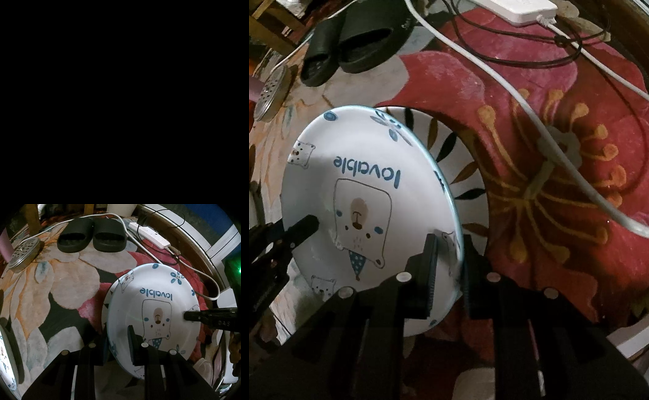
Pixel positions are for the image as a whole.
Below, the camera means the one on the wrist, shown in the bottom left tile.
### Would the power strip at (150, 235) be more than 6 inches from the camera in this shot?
yes

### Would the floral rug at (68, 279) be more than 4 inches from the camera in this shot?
yes

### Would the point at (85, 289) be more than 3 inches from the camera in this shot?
yes

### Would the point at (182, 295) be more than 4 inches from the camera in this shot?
yes

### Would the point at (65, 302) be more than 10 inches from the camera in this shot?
no

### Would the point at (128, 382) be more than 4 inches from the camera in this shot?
yes

